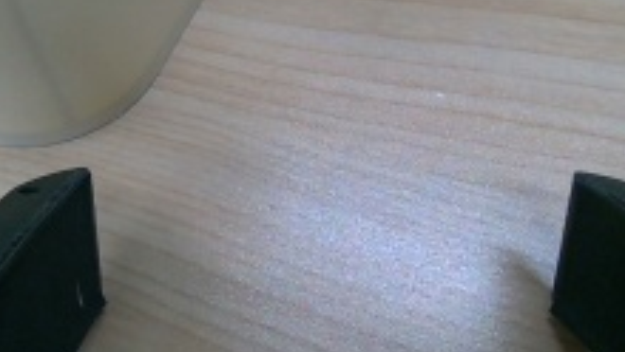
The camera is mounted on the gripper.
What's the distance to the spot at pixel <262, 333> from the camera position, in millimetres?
Estimated at 100 millimetres.

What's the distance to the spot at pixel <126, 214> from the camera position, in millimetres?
Estimated at 109 millimetres.

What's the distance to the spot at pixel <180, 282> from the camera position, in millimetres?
Estimated at 103 millimetres.

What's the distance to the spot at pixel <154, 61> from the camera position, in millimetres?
Estimated at 121 millimetres.

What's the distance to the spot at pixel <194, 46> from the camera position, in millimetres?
Estimated at 127 millimetres.

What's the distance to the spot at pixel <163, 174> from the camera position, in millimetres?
Estimated at 113 millimetres.

